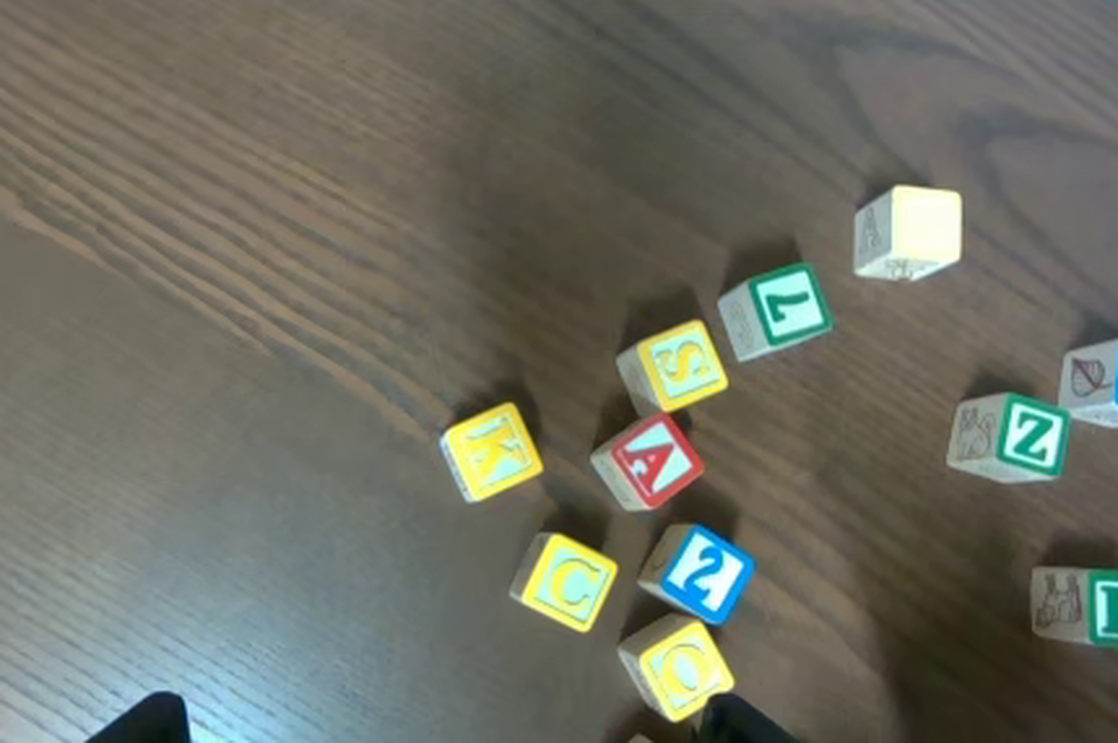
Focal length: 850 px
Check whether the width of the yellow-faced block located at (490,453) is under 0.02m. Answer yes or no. No
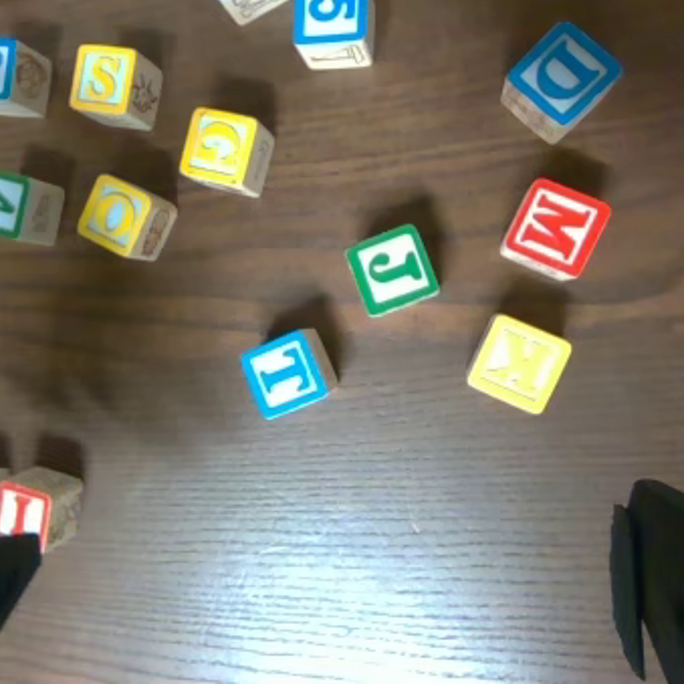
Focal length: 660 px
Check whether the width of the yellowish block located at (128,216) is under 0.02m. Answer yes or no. No
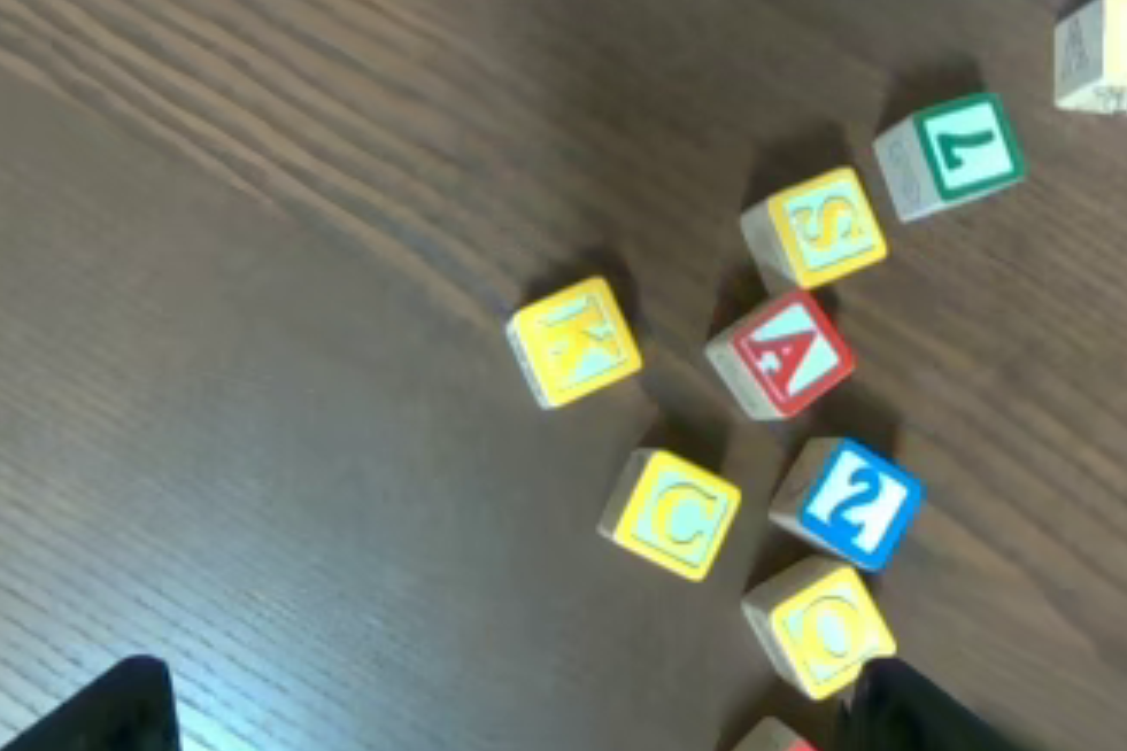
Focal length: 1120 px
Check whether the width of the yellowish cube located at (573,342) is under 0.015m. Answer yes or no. No
